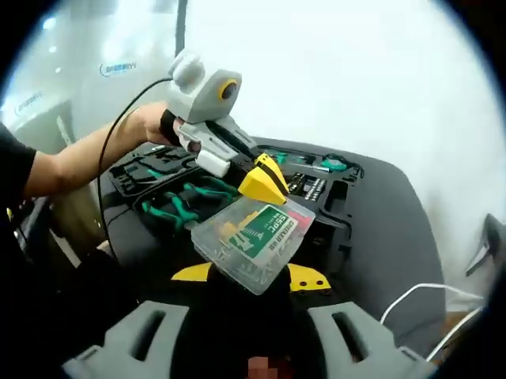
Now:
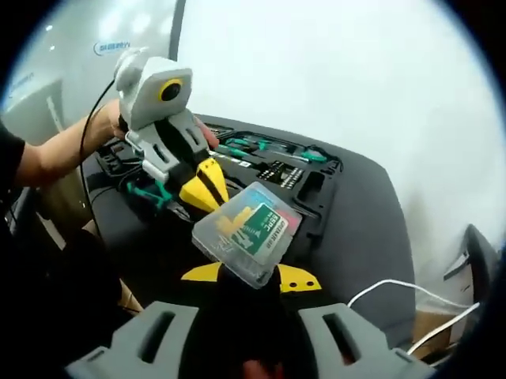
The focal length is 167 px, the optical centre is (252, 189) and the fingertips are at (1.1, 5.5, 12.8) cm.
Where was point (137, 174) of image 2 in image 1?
[152, 194]
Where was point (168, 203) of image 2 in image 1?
[187, 222]
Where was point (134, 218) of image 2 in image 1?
[150, 238]
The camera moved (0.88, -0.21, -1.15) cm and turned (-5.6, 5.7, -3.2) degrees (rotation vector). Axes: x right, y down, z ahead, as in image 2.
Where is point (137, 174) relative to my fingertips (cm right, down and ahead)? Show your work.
Match in image 1: (152, 194)
Lens distortion: too large to triangulate
Depth ≈ 22.8 cm
Right of the camera ≈ -19.0 cm
Down from the camera ≈ -2.3 cm
From the fingertips = (right, down, depth) − fingertips = (-19.0, -2.3, 22.8) − (1.1, 5.5, 12.8) = (-20.1, -7.8, 10.0) cm
Between the fingers? no
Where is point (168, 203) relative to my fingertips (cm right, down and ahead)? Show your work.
Match in image 1: (187, 222)
Lens distortion: small
With the camera's turn undone = (187, 222) rotated by (5.6, -5.7, 3.2) degrees = (167, 202)
Disparity in x = 167 − 168 = -1 px, too small to triangulate
Depth ≈ 18.9 cm
Right of the camera ≈ -10.4 cm
Down from the camera ≈ 1.8 cm
From the fingertips = (right, down, depth) − fingertips = (-10.4, 1.8, 18.9) − (1.1, 5.5, 12.8) = (-11.5, -3.7, 6.1) cm
Between the fingers? no
